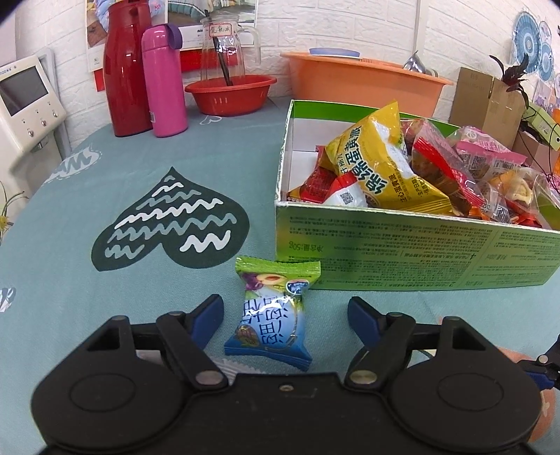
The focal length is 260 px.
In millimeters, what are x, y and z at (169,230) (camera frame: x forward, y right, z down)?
(211, -102, -8)

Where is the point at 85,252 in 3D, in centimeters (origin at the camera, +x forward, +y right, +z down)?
(18.9, -18.7, 1.2)

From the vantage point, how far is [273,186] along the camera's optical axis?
261mm

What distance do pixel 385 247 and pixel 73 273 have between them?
0.246m

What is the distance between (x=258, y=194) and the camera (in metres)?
0.250

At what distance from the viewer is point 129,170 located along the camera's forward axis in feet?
0.972

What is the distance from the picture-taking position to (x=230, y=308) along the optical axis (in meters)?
0.160

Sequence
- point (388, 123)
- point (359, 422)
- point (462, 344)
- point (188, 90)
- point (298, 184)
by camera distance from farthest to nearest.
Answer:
point (188, 90)
point (298, 184)
point (388, 123)
point (462, 344)
point (359, 422)

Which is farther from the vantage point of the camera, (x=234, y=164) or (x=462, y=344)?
(x=234, y=164)

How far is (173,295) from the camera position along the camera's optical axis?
0.539 ft

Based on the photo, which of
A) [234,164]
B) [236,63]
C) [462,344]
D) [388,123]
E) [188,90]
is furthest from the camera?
[236,63]

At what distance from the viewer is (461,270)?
150 mm

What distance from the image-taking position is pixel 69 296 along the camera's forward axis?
0.153m

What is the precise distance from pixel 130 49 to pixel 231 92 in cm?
22.1

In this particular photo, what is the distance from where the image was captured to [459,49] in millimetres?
519

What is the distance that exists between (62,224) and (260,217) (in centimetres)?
23.5

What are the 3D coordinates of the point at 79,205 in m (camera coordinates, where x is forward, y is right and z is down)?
(0.242, -0.253, -0.042)

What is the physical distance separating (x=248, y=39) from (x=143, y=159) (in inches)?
13.67

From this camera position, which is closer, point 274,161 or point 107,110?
point 274,161

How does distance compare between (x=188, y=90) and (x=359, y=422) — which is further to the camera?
(x=188, y=90)

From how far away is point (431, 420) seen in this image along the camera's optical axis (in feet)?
0.131

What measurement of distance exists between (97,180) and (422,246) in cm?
38.4

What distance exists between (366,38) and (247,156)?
1.693ft
